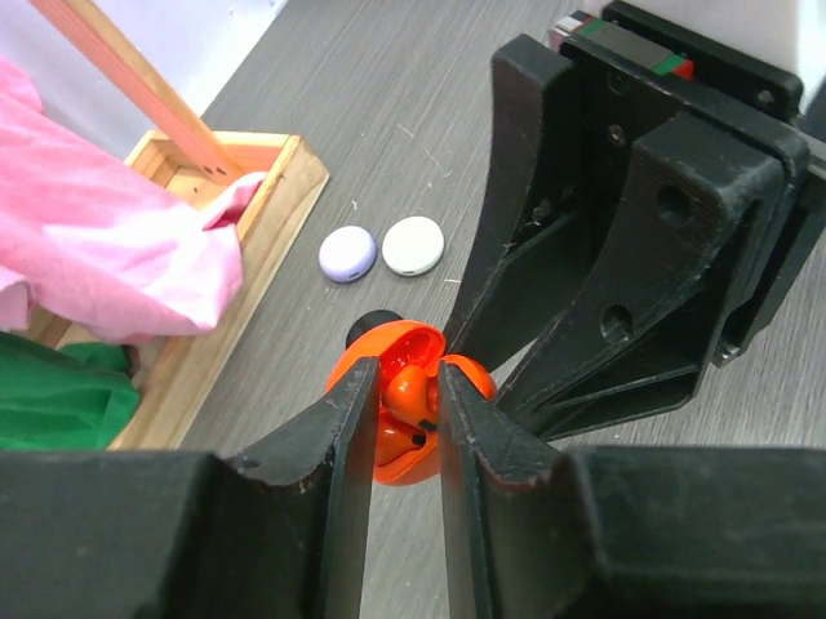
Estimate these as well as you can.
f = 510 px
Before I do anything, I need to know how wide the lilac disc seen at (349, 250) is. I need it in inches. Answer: approximately 2 in
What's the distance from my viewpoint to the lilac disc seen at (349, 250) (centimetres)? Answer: approximately 41 cm
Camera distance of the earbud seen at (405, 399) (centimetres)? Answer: approximately 14 cm
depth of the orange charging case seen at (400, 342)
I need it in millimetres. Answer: approximately 150 mm
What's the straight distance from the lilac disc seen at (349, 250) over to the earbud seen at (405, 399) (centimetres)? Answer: approximately 28 cm
